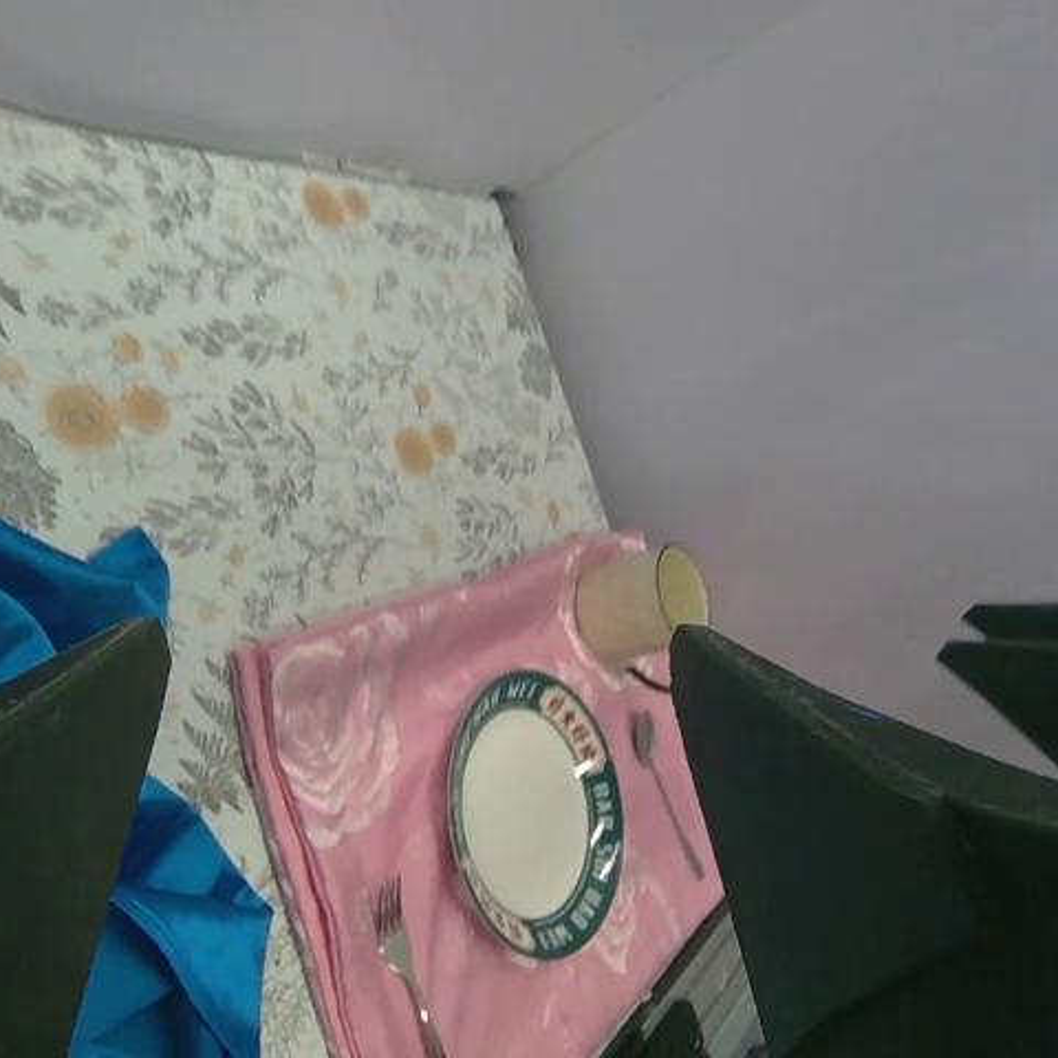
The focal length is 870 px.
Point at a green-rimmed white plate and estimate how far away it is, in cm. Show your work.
Location: (536, 803)
Edges: (536, 671), (536, 957)
Apparent span = 957 − 671 = 286 px
Real span ≈ 19.9 cm
Distance = focal length × real span ÷ apparent span = 870 × 19.9 ÷ 286 = 60.5 cm
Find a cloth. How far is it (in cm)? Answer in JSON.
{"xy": [355, 704], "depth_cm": 54.2}
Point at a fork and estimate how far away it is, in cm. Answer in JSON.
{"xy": [393, 946], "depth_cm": 51.9}
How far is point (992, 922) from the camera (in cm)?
6.6
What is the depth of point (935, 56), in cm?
65.7
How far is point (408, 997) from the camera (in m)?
0.518
